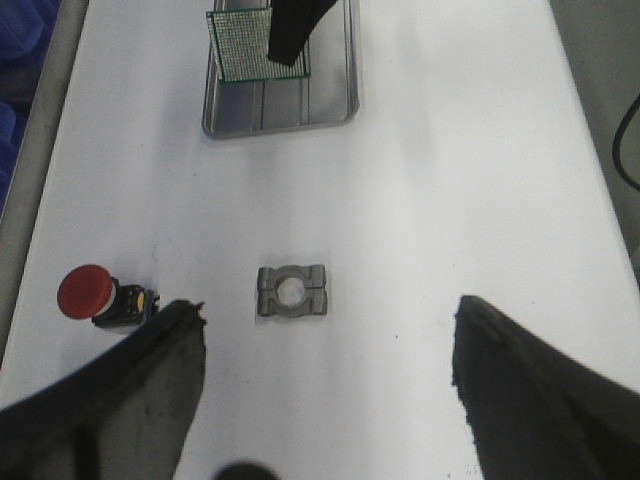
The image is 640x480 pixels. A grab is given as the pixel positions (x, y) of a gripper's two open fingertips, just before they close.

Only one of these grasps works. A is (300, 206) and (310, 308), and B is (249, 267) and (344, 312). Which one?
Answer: B

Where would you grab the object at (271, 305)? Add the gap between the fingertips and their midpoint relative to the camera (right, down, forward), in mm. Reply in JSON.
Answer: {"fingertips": [[291, 333], [293, 255]], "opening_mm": 62, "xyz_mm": [-22, 58, 380]}

